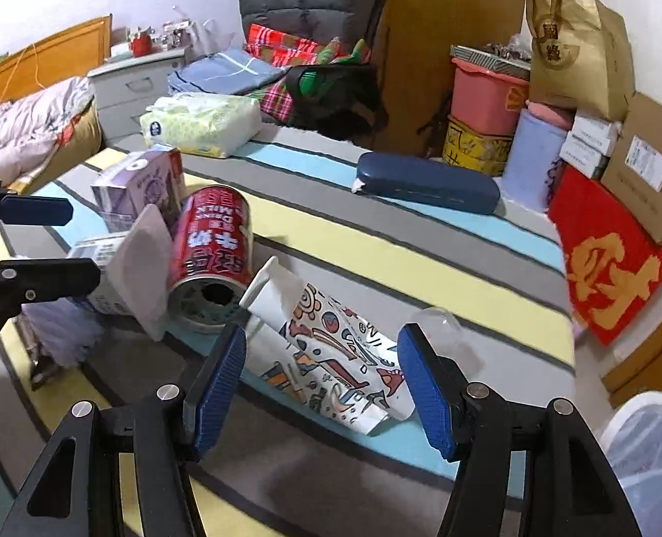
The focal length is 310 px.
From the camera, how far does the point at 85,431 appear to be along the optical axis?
0.050 m

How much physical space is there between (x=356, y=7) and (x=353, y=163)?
55.4 cm

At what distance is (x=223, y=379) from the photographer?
0.289 feet

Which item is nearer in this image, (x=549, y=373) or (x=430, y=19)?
(x=549, y=373)

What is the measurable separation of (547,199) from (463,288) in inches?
30.67

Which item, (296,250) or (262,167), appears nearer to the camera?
(296,250)

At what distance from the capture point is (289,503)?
0.109m

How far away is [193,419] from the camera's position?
6.6 cm

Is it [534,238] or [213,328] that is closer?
[213,328]

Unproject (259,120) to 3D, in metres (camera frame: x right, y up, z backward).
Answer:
(-0.084, 0.174, -0.331)

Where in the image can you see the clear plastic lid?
[442,322]

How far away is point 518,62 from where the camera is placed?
2.121 ft

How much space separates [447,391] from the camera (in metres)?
0.077

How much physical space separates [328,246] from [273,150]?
0.573 ft

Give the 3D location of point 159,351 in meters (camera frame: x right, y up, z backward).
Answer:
(-0.096, -0.048, -0.153)

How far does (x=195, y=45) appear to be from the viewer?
39.01 inches

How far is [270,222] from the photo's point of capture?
0.245 meters

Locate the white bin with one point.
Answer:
(654, 468)

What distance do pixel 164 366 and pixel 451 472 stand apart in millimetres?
160

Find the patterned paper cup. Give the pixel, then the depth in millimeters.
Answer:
[326,353], 128 millimeters
